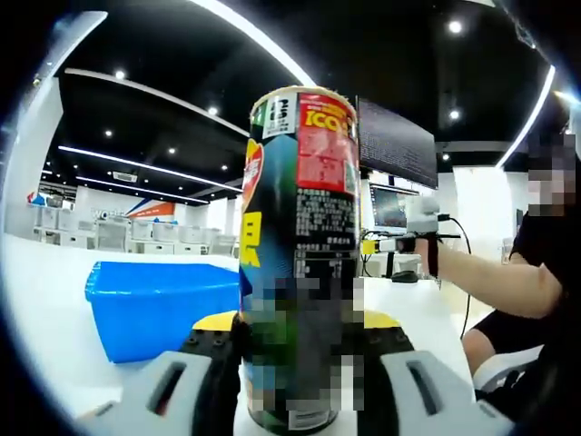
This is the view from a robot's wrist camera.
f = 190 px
Query: Of the two, the spot at (157,174) and the spot at (290,305), which one is farther back?
Result: spot at (157,174)
Query: The spot at (201,199) — depth (centimetres)? Just the number.
Result: 588.3
Query: Along the viewing direction, how far away is the spot at (388,163) (centimetres)? Just the number.
Result: 77.0
Query: Next: the spot at (158,273) or the spot at (365,307), which is closer to the camera?
Result: spot at (158,273)
Query: How far into the scene is the spot at (262,201), counting from the camera (centimetres)? Just the number.
Result: 7.9
Query: Estimate, in the real 3D scene, the distance from the spot at (157,174) to the spot at (290,305). Report lengths in centimetres. Just the number.
Result: 647.0
